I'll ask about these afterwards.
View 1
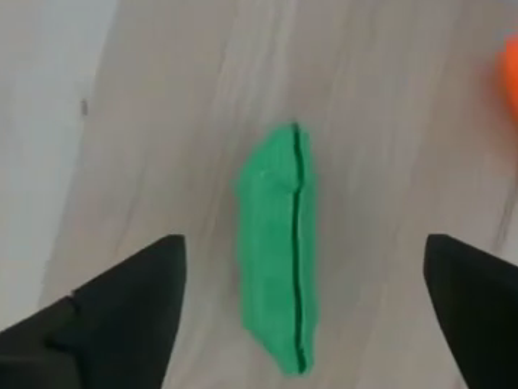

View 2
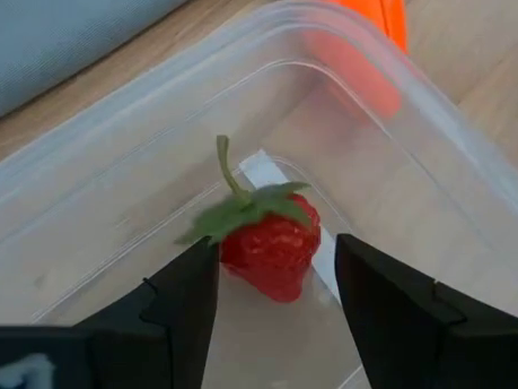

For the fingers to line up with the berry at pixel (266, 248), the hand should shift 0.4 cm left.
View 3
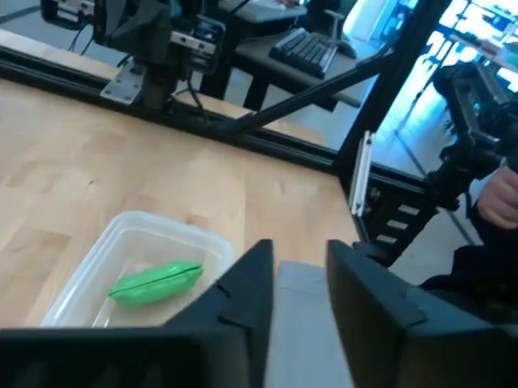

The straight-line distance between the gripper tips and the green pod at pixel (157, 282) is 24.9 cm.
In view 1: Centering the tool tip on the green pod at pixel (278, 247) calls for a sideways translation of 0.6 cm left.
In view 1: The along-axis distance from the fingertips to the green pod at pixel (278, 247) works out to 6.6 cm.
